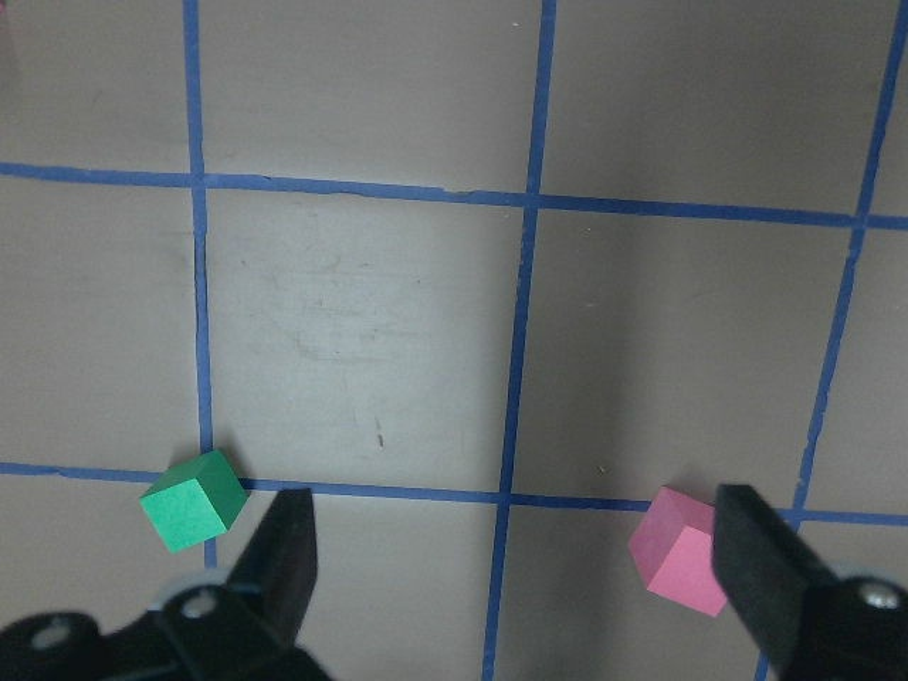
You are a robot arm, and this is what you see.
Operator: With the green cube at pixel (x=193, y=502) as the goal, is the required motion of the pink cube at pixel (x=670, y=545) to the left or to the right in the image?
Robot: Left.
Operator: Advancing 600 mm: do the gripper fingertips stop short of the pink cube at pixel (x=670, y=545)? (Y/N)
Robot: N.
